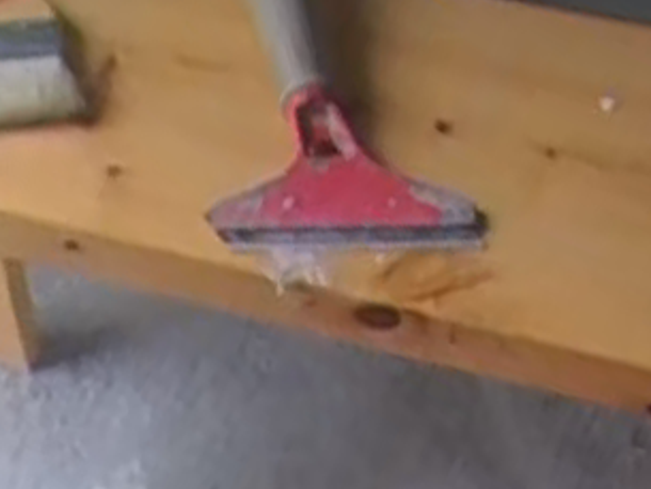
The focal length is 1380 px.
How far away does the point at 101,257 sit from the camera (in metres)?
0.533

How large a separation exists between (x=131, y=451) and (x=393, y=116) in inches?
18.01

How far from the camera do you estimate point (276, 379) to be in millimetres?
1024

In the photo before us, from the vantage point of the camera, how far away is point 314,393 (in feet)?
3.352

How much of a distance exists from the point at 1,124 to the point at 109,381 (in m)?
0.475

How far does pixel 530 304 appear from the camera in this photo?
1.676ft

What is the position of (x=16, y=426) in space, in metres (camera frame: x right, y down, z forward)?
(-0.221, 0.129, 0.974)

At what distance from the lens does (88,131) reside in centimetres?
56.5

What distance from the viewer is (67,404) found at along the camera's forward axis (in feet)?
3.255

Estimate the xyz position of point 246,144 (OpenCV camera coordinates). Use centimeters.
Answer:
(-3.2, -4.0, 56.1)

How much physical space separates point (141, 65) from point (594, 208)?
20.0cm

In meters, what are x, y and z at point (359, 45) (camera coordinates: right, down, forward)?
(0.015, -0.086, 0.606)

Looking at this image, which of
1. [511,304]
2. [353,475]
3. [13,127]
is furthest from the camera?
[353,475]

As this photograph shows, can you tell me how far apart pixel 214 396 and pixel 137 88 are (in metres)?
0.459

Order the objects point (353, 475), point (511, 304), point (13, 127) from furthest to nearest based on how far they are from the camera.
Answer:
point (353, 475) → point (13, 127) → point (511, 304)

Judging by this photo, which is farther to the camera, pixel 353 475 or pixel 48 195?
pixel 353 475

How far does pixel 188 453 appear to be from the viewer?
975 mm

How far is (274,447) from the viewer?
3.217 feet

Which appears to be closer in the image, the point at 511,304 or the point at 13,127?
the point at 511,304

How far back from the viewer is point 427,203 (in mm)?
534

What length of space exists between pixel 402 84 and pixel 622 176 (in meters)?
0.100

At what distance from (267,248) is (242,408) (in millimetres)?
499
